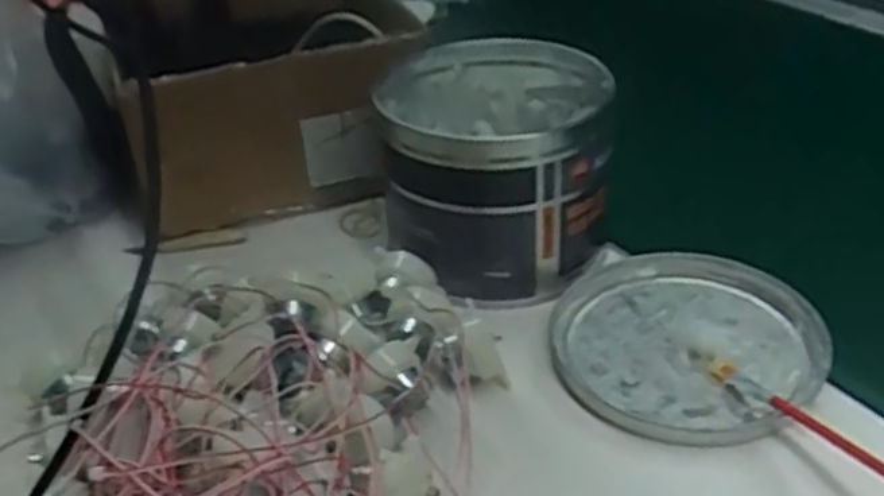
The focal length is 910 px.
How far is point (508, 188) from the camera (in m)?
0.461
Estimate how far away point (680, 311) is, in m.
0.449
